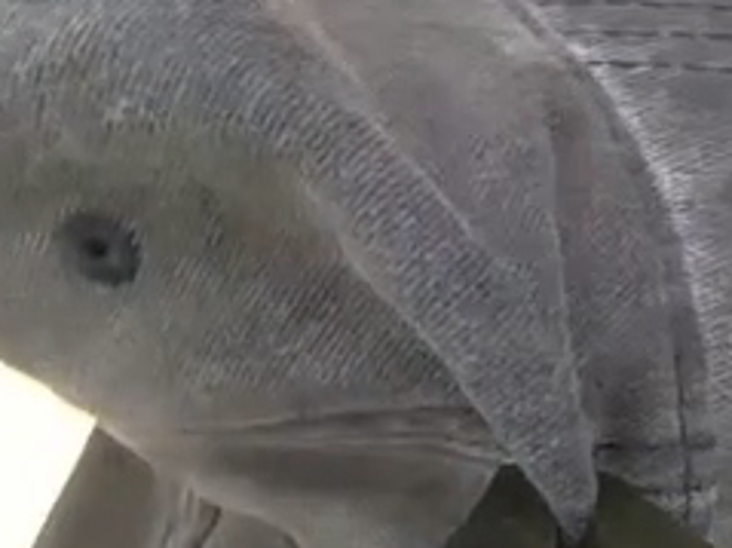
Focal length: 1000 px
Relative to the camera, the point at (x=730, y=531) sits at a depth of 110 mm.
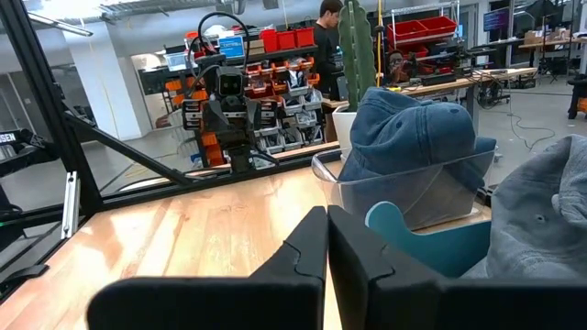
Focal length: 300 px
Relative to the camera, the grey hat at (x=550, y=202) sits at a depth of 234 mm.
